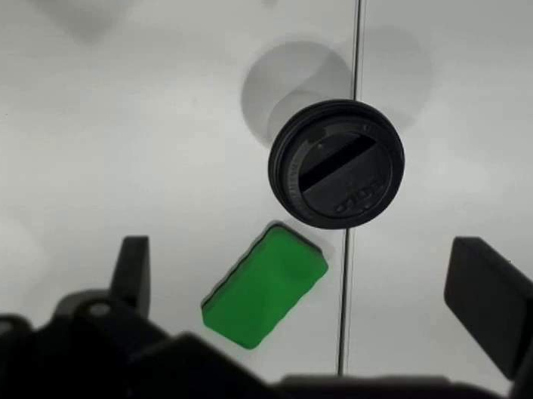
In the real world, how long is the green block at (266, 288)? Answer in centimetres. 10.5
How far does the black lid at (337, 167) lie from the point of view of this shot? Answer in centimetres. 31.1
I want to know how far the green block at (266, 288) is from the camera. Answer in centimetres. 43.8
